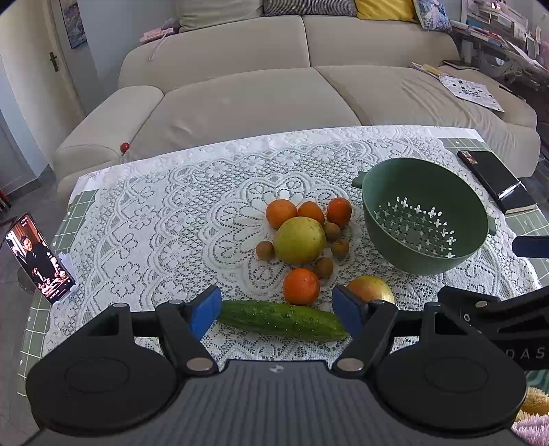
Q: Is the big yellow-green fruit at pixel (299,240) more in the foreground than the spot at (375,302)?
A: No
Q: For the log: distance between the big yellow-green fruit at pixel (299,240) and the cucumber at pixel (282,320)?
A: 10cm
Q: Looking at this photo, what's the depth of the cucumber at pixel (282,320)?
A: 27cm
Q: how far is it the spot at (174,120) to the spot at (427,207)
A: 75cm
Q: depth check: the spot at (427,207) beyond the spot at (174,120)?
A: No
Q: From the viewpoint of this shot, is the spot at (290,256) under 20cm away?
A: No
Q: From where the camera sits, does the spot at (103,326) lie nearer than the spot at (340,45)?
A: Yes
